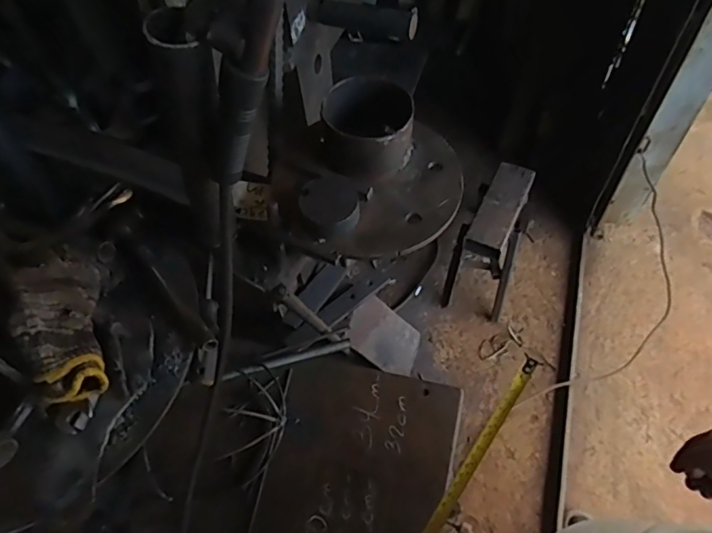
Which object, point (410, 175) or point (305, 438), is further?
point (305, 438)

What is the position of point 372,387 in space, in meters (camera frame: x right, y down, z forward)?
(0.027, 0.204, 0.877)

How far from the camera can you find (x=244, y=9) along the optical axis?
0.384m

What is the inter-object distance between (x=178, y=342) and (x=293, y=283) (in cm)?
63.2

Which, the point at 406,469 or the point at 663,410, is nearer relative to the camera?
the point at 406,469

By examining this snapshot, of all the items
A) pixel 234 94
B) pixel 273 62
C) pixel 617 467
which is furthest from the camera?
pixel 617 467

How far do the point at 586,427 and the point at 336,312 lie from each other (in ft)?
2.345

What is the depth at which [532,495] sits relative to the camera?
1250 millimetres

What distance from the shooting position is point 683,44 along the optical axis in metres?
1.072

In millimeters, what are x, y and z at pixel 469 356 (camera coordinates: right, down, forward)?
(317, 251, 1446)

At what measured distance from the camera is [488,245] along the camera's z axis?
4.230 feet

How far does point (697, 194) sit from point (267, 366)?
1601 mm

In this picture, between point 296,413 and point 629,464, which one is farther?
point 629,464

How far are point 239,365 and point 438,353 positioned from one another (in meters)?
0.690

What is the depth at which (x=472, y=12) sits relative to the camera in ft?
5.697

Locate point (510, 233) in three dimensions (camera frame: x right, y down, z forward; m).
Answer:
(0.389, -0.084, 1.316)

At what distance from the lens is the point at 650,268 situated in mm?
1600

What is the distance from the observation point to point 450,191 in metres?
0.666

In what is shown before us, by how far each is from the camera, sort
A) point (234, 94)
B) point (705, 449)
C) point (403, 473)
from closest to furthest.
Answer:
point (234, 94)
point (705, 449)
point (403, 473)

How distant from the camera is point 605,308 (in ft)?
5.013

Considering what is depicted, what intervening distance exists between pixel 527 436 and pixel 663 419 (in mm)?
386

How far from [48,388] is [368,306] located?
0.842 m

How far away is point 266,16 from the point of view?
0.383 m
